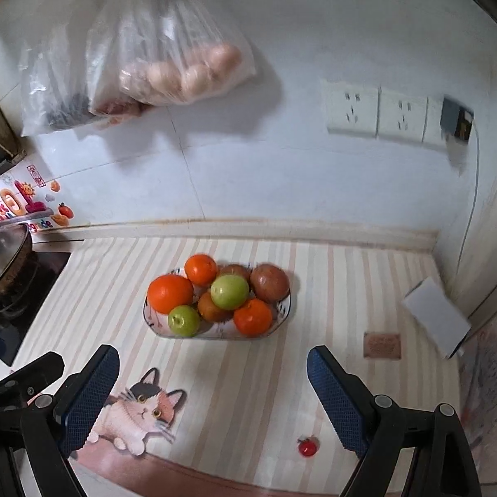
Does the green fruit at (x=228, y=290) have a width larger than 10 centimeters?
(A) Yes (B) No
B
In the actual world, the fruit plate at (x=157, y=322) is how far from the green fruit at (x=228, y=290)?
(A) 17.0 centimeters (B) 9.0 centimeters
A
